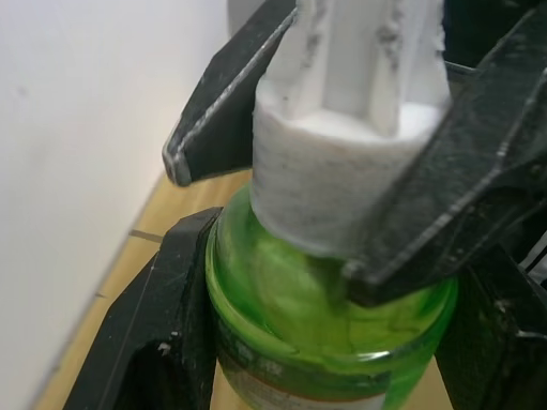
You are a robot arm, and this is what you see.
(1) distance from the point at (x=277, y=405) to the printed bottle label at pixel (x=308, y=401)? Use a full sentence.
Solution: Measured point to point, the point at (x=277, y=405) and the printed bottle label at pixel (x=308, y=401) are 0.6 centimeters apart.
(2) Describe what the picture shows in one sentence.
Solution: Black gripper fingers surround a translucent green bottle with a white cylindrical part above it, near a white wall and a light wooden surface.
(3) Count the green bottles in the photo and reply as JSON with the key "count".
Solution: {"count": 1}
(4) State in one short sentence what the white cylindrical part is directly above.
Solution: The white cylindrical part is directly above the green bottle.
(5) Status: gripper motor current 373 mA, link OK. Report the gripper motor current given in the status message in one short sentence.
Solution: The gripper motor current is 373 mA.
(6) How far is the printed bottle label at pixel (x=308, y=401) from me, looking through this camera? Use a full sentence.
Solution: In this image, the depth of the printed bottle label at pixel (x=308, y=401) is roughly 6.4 centimeters.
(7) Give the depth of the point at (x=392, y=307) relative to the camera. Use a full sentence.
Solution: The z-distance from the camera to the point at (x=392, y=307) is 6.1 centimeters.
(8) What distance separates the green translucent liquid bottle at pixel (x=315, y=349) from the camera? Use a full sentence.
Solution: The z-distance from the camera to the green translucent liquid bottle at pixel (x=315, y=349) is 5.9 centimeters.
